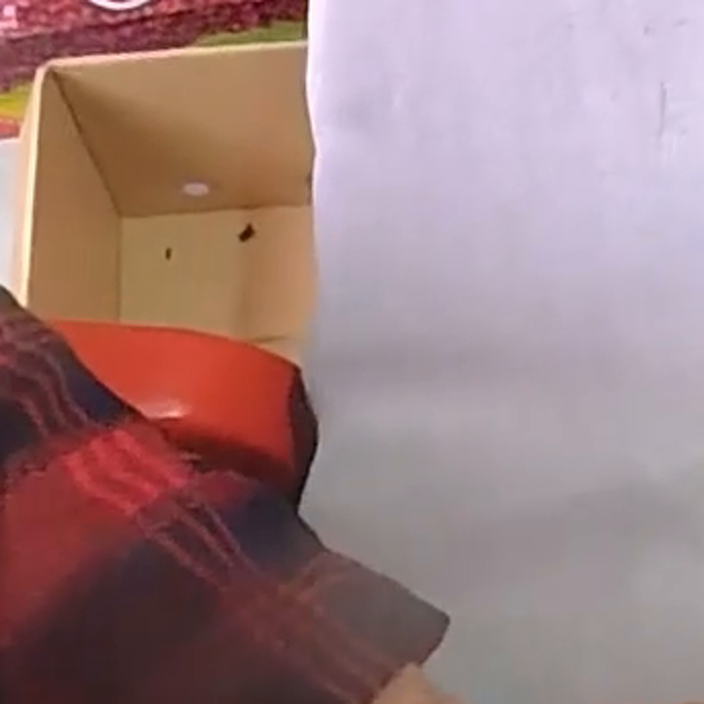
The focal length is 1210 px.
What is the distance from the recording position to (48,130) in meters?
0.875

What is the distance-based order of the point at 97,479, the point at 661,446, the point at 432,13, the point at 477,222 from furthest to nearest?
1. the point at 432,13
2. the point at 477,222
3. the point at 661,446
4. the point at 97,479

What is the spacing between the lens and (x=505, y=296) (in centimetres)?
30.9

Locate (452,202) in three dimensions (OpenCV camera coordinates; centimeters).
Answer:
(2.7, -4.1, 32.8)

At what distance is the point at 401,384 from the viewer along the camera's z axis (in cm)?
29.9

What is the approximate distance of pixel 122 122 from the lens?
33.72 inches

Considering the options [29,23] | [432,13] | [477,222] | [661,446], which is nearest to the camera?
[661,446]

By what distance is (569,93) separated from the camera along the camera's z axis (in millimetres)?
342

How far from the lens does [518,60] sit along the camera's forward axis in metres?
0.348

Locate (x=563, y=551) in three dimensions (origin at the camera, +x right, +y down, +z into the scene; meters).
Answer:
(0.049, 0.046, 0.279)

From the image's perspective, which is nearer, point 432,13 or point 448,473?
point 448,473

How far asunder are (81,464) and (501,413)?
0.103m

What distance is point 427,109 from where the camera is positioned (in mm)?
343

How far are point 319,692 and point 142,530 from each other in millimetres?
46

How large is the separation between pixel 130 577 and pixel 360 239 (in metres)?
0.129

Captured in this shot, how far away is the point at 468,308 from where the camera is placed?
307mm

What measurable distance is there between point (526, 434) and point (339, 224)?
0.081 meters

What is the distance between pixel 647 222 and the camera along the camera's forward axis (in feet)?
1.056

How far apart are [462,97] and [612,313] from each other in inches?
3.18

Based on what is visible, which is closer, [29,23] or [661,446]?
[661,446]

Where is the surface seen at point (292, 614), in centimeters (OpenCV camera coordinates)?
(-1.1, 4.9, 22.6)

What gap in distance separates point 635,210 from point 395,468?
0.100m

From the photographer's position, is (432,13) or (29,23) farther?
(29,23)
